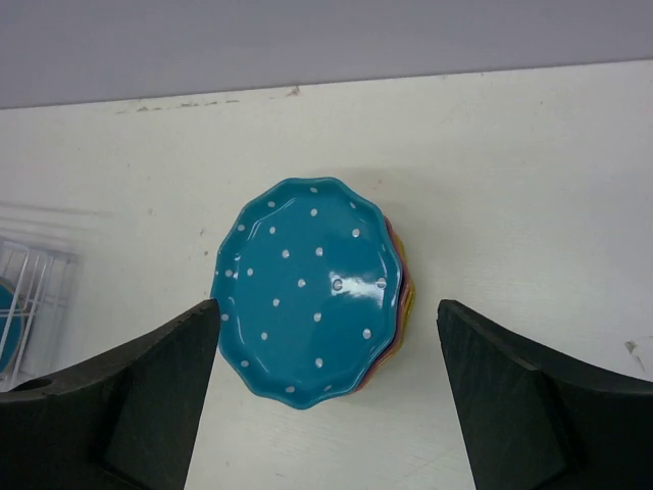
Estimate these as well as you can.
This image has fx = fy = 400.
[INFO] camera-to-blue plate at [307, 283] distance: 35 centimeters
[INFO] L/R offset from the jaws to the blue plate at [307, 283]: left by 2 centimeters
